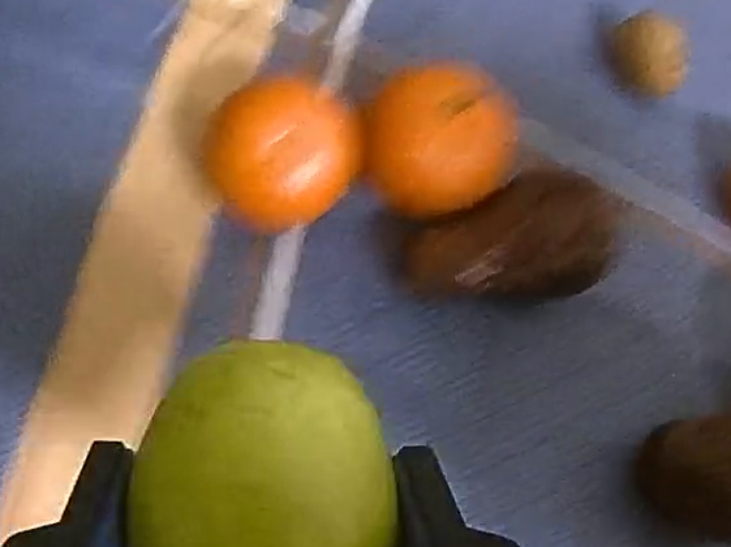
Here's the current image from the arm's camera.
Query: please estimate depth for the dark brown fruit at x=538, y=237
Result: approximately 18.0cm
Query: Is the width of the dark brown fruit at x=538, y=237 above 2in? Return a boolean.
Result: false
